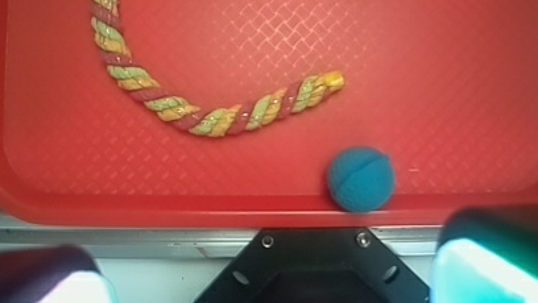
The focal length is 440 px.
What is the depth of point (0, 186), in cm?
26.8
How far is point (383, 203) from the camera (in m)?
0.249
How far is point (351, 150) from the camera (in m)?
0.259
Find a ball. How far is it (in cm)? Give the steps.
Pixel: (360, 178)
Edge pixels: (326, 179), (394, 179)
Size in the image = 394 - 326 = 68 px
True size ~ 3.9 cm
Distance = focal length * true size / size in the image = 440 * 3.9 / 68 = 25.2 cm
